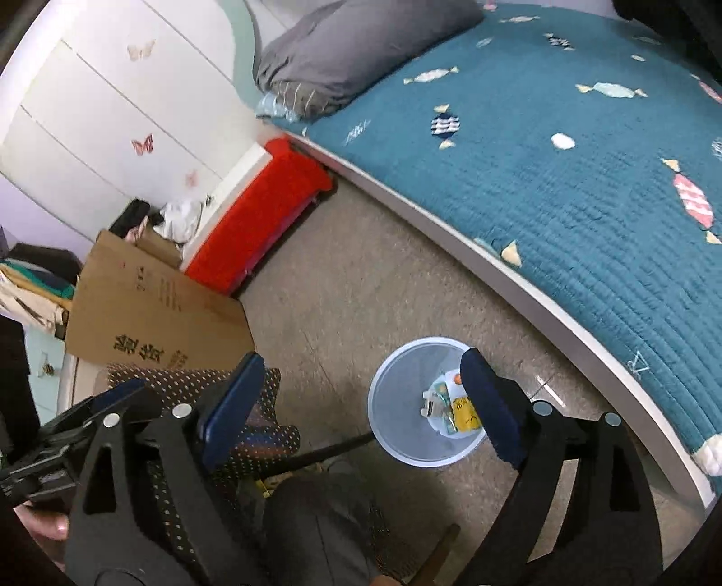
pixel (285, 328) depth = 111 centimetres.
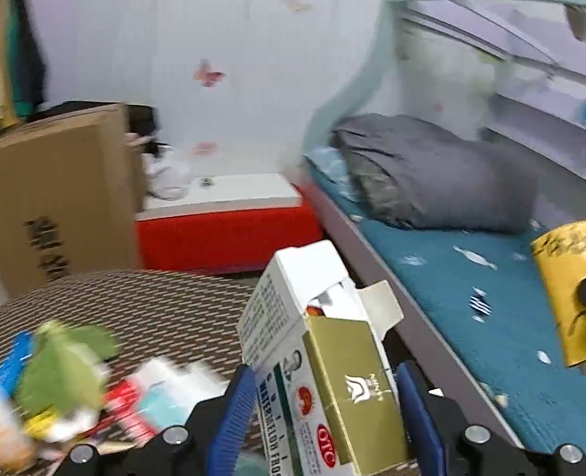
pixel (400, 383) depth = 9 centimetres.
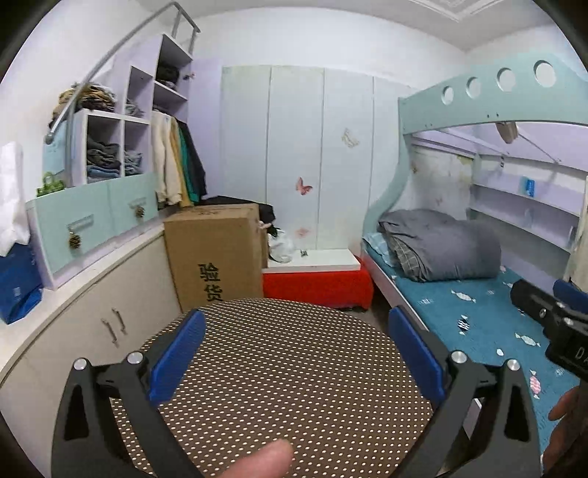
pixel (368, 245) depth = 171 centimetres.
